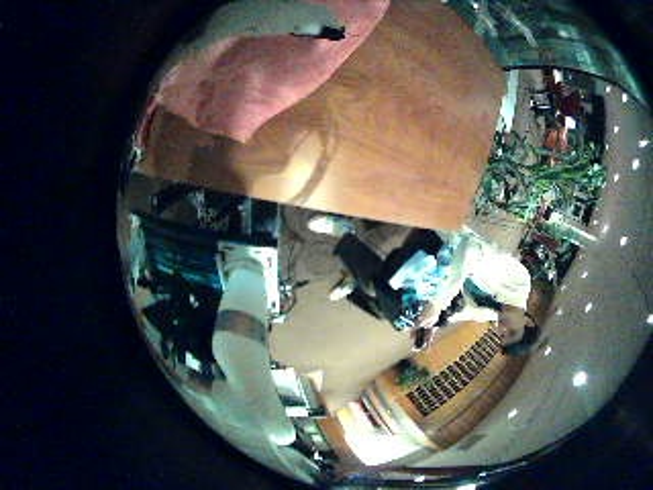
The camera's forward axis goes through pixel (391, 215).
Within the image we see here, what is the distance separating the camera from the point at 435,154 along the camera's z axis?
0.306 metres

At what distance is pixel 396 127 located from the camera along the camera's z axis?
9.62 inches

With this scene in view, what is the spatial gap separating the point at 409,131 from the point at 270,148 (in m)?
0.228

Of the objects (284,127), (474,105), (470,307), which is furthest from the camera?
(470,307)

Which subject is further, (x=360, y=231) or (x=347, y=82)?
(x=360, y=231)

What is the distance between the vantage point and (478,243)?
1.798 feet

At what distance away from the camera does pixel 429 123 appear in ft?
0.890

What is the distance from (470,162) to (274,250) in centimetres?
50.6

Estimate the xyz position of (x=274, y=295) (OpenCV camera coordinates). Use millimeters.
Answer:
(-271, 183, 273)

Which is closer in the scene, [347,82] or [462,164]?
[347,82]

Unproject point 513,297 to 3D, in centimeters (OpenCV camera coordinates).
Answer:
(54.7, 36.6, 52.0)

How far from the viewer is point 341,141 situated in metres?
0.211

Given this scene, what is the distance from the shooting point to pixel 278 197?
19.3cm

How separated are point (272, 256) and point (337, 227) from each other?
0.691 metres

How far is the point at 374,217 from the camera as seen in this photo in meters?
0.291

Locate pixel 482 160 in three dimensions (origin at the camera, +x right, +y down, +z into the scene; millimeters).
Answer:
(267, -163, 395)

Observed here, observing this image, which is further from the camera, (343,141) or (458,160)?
(458,160)

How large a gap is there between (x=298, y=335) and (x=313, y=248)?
1085 mm

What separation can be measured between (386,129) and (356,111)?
59 millimetres

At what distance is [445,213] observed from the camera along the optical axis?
0.391m

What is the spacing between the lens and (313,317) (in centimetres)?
117.4

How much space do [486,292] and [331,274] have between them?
108.8 centimetres

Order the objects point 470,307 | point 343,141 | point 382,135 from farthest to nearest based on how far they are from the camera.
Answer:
point 470,307 → point 382,135 → point 343,141
